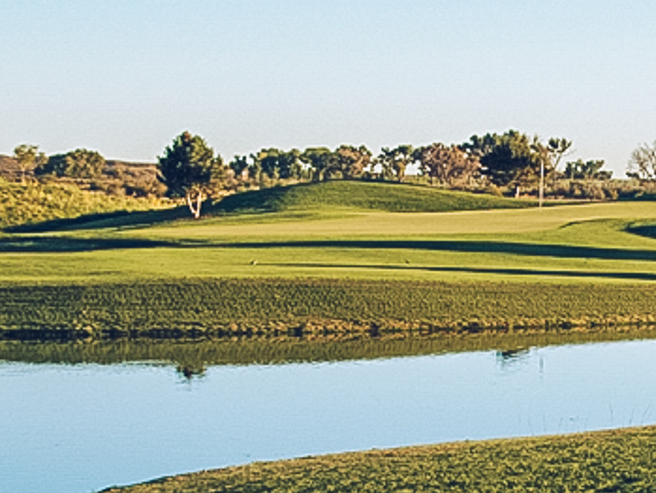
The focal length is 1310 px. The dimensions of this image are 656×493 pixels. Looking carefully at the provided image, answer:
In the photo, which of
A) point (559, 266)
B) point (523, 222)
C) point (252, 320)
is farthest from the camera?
point (523, 222)

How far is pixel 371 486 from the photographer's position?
51.8 ft

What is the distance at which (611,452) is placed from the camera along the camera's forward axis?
56.8ft

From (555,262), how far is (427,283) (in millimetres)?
10731

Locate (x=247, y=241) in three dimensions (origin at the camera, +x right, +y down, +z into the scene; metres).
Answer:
(-3.25, -0.19, 53.30)

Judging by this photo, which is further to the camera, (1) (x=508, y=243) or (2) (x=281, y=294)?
(1) (x=508, y=243)

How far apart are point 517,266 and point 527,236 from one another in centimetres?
1014

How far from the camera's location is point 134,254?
153ft

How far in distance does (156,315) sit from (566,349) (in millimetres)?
11078

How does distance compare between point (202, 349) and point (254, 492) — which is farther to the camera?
point (202, 349)

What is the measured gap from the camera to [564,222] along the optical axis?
211 ft

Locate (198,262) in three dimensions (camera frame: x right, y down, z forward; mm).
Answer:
(-4398, 545, 44947)

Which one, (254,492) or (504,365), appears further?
(504,365)

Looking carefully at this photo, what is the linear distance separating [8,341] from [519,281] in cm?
1654

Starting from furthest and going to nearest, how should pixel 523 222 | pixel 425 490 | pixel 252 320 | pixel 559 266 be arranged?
pixel 523 222 → pixel 559 266 → pixel 252 320 → pixel 425 490

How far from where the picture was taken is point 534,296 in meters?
39.4

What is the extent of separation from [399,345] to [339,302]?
419 cm

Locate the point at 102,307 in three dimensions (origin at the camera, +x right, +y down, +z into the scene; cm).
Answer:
(-613, 166, 3613)

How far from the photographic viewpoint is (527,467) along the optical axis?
16568 mm

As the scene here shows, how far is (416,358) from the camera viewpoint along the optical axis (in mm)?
31355

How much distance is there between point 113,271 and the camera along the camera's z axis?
40917mm

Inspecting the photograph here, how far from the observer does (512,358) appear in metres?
31.4

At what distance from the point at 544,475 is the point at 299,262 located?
98.6ft
